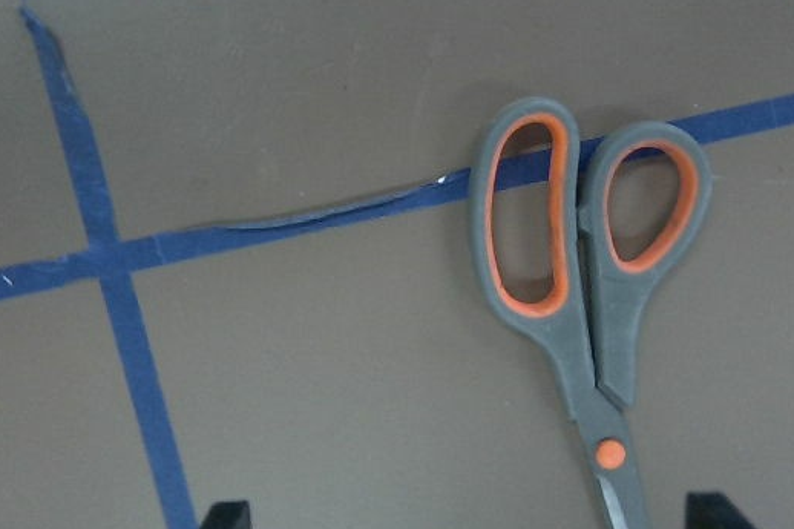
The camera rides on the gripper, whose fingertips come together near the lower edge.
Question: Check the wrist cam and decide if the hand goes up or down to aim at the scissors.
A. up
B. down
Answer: A. up

